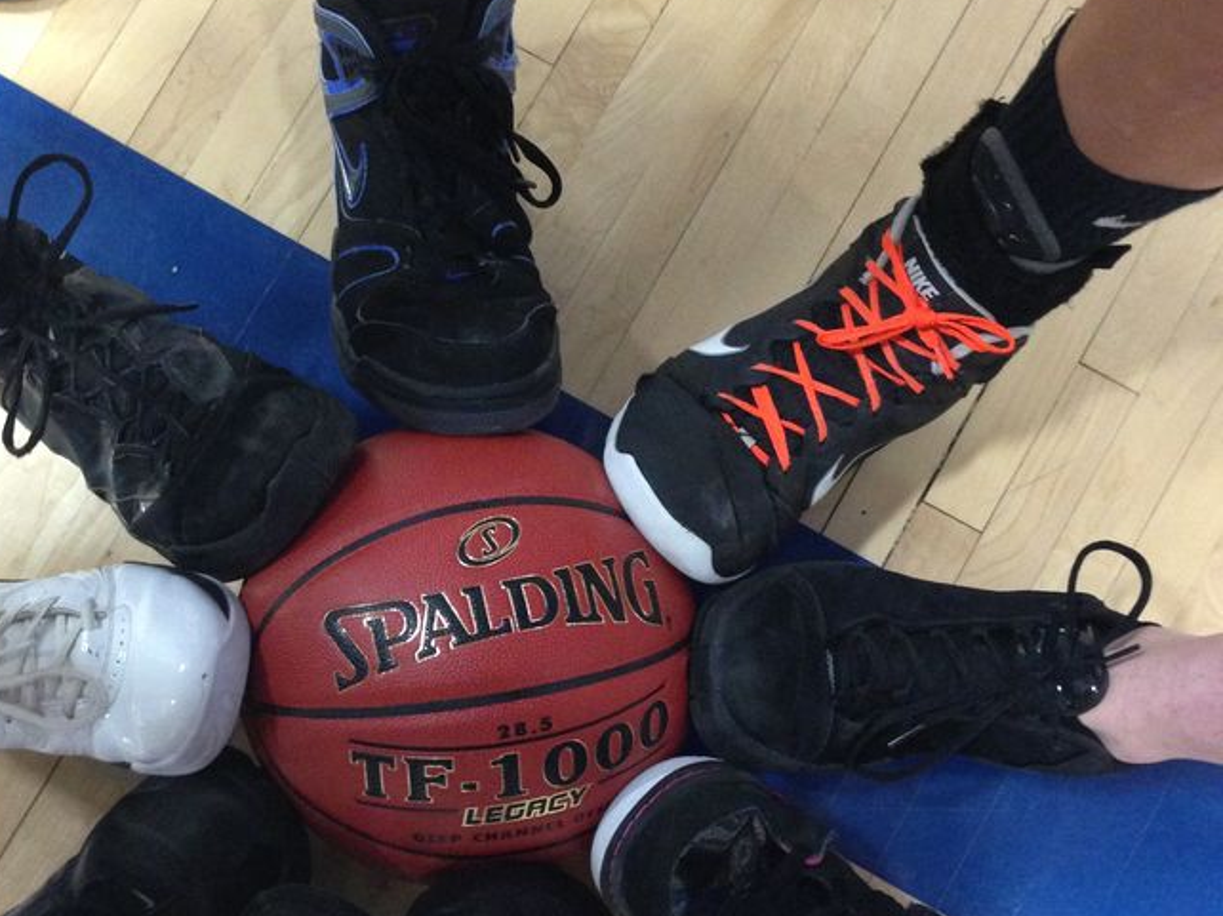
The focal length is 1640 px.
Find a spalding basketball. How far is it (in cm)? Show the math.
Location: (467, 654)
Edges: (296, 798), (623, 513)
Size in the image = √((623 − 296)² + (798 − 513)²) = 434 px
Real size ≈ 20.1 cm
Distance from the camera = focal length × real size / size in the image = 1640 × 20.1 / 434 = 76.0 cm
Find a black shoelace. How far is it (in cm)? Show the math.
Location: (972, 671)
Edges: (842, 713), (1143, 610)
Size in the image = √((1143 − 842)² + (713 − 610)²) = 318 px
Real size ≈ 15.9 cm
Distance from the camera = focal length × real size / size in the image = 1640 × 15.9 / 318 = 82.0 cm
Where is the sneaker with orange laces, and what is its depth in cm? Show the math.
Location: (825, 374)
Edges: (635, 522), (1119, 248)
Size in the image = √((1119 − 635)² + (522 − 248)²) = 556 px
Real size ≈ 27.4 cm
Distance from the camera = focal length × real size / size in the image = 1640 × 27.4 / 556 = 80.8 cm
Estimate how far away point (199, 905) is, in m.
0.821
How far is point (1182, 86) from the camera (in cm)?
64.0
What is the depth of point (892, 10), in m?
0.927
